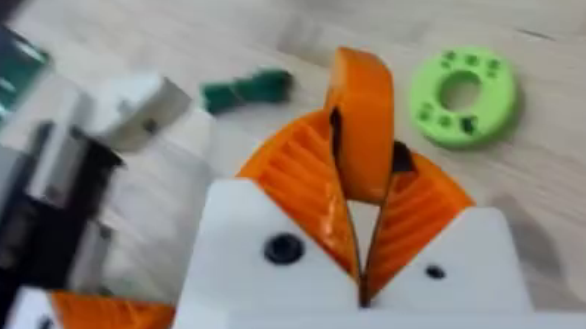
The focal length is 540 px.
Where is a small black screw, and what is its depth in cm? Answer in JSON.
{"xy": [282, 245], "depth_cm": 13.7}
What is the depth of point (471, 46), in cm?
46.6
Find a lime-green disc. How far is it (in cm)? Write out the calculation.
Position in the image: (462, 127)
Opposite edges: (409, 98), (517, 98)
Apparent size = 517 − 409 = 108 px
Actual size ≈ 8.5 cm
Distance = focal length × actual size / apparent size = 540 × 8.5 / 108 = 42.5 cm
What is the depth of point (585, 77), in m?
0.409
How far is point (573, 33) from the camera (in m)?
0.431
